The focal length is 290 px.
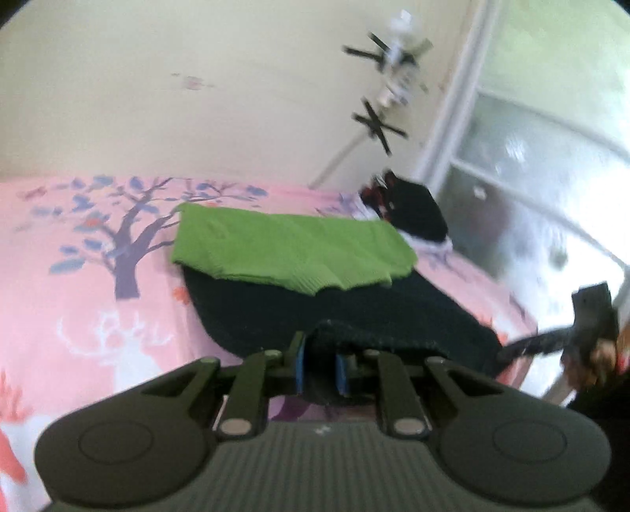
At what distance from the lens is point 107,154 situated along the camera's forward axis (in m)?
0.41

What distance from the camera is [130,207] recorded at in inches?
14.41

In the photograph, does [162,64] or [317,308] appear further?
[162,64]

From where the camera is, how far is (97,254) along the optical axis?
9.73 inches

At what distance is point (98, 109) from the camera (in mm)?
346

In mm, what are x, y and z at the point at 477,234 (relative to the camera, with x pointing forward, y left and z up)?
(787, -468, 107)

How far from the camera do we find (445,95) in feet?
2.55

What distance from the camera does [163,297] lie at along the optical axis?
237 millimetres

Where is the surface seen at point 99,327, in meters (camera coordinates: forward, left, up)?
(0.177, 0.175, -0.045)

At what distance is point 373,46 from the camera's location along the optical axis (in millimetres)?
571

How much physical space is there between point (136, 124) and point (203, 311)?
432mm

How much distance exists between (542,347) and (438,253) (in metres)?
0.40

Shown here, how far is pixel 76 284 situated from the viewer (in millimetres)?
199

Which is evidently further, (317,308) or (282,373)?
(317,308)

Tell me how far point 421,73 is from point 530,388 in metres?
0.99

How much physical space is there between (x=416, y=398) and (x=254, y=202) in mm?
551

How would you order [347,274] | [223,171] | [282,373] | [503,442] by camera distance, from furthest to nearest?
[223,171] → [347,274] → [282,373] → [503,442]

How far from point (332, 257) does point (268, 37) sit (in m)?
0.48

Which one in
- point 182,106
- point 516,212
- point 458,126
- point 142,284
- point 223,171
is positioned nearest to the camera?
point 142,284

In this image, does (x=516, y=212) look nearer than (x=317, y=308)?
No

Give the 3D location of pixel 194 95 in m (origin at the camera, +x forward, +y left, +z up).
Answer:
(0.445, 0.242, 0.334)

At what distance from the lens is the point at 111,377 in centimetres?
15.1

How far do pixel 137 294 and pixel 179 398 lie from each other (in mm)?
207
